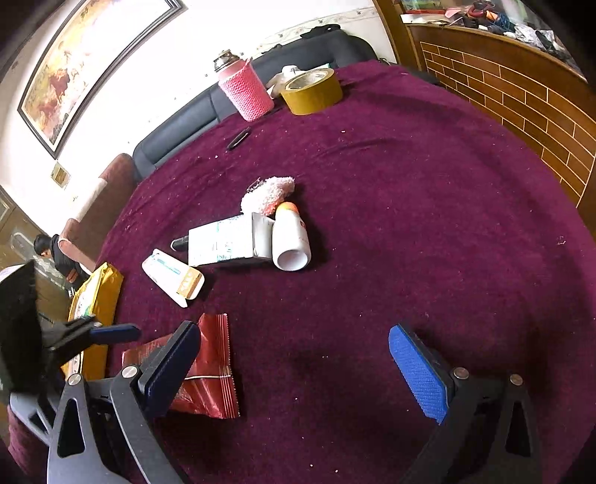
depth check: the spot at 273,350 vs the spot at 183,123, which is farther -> spot at 183,123
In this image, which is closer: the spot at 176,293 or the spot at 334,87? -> spot at 176,293
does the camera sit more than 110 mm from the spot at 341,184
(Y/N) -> Y
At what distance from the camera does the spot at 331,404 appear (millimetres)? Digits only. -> 115
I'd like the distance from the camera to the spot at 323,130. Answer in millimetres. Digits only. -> 284
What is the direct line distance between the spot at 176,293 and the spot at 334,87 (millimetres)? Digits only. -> 391
